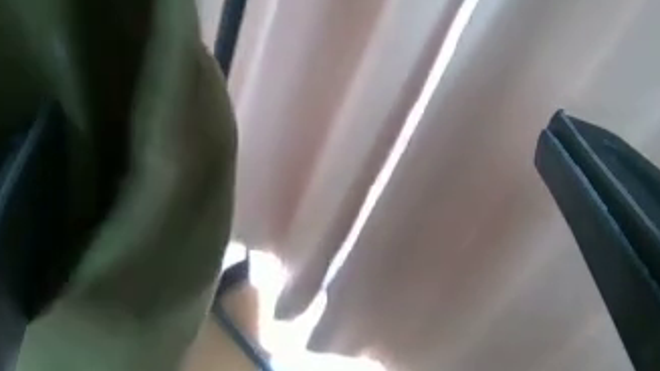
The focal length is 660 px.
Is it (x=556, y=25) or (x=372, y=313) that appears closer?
(x=556, y=25)

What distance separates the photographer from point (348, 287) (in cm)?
105.2

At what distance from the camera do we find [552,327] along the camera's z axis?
0.818 meters

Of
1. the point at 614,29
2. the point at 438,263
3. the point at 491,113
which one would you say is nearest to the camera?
the point at 614,29

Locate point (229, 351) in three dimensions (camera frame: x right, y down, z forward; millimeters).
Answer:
(-178, 293, 1167)

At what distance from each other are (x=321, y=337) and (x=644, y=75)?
2.407 ft

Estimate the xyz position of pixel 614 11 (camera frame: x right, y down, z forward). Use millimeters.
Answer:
(242, -150, 591)

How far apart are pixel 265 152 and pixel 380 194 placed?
0.246 metres

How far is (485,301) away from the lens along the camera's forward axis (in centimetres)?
85.5

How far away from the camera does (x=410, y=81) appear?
0.776 m

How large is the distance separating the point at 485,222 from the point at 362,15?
289 mm

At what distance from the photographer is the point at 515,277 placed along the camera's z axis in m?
0.796

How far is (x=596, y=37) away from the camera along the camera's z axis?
2.014ft

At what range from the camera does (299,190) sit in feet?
3.546

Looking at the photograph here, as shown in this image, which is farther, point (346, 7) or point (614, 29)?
point (346, 7)

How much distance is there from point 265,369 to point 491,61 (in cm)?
70.7

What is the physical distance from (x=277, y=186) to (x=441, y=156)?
37.7 cm

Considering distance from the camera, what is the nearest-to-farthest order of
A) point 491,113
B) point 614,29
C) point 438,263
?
point 614,29, point 491,113, point 438,263

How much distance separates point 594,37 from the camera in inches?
24.23

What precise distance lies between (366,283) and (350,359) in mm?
213

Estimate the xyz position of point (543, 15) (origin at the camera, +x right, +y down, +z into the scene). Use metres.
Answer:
(0.197, -0.158, 0.633)

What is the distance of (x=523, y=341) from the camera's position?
33.79 inches
